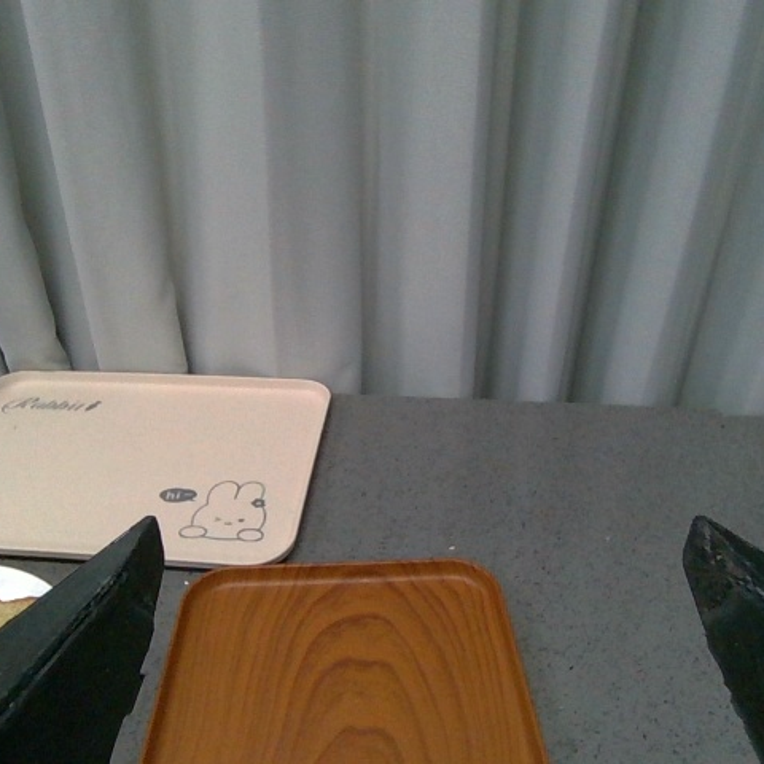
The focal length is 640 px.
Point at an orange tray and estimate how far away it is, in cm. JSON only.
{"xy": [363, 661], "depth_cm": 40.1}
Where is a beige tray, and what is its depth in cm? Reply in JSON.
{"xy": [59, 457], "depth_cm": 59.3}
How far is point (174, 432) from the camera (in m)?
0.626
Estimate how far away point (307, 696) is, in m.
0.380
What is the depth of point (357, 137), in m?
0.569
